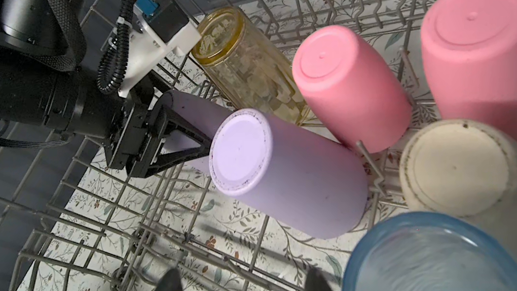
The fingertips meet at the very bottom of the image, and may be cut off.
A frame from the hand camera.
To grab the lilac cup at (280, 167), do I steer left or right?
right

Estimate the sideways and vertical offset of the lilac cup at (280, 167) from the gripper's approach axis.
right 2.8 centimetres, then down 5.0 centimetres

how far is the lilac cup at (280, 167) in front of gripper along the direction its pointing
~11.5 centimetres

